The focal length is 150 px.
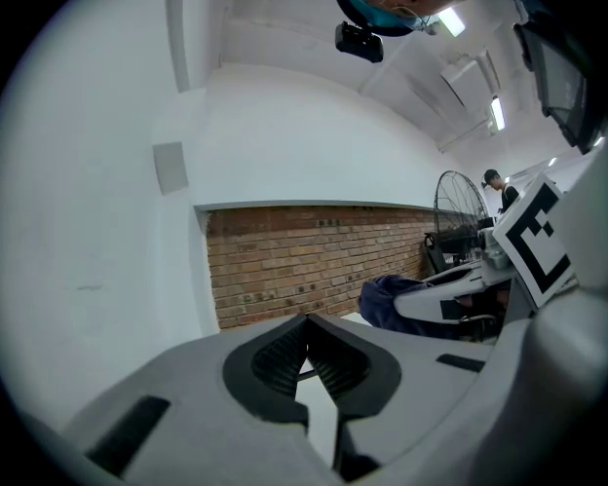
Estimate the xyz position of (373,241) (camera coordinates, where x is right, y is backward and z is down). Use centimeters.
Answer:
(57.2, -114.1, -1.6)

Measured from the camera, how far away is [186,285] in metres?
0.52

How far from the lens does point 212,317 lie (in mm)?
671

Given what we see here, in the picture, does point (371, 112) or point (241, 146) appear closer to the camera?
point (241, 146)

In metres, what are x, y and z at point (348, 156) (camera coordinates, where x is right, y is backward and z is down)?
(0.344, -1.023, -0.677)

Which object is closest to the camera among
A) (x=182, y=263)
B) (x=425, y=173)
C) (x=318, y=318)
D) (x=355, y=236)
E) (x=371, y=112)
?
(x=318, y=318)

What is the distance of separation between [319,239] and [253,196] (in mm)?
495

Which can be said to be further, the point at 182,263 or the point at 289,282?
the point at 289,282

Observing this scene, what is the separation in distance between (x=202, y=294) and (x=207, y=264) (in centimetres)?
18.1

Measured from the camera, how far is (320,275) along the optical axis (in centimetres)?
94.1

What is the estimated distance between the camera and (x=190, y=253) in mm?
568

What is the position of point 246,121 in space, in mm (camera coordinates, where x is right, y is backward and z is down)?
(-395, -792, -826)

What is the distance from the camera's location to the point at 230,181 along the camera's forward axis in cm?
70.7

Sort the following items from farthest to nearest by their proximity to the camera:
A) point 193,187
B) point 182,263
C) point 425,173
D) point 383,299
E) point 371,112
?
point 425,173 > point 371,112 > point 193,187 > point 182,263 > point 383,299

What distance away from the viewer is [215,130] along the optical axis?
71.4cm

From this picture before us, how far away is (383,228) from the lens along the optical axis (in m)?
1.21

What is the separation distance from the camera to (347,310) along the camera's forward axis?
958mm

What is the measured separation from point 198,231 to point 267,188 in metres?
0.44

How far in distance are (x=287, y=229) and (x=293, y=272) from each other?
27.2cm

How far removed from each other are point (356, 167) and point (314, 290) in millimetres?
961

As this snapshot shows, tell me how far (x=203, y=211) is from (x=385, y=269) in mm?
1382

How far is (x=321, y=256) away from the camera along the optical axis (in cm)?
96.8

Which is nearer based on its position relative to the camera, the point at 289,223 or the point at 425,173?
the point at 289,223
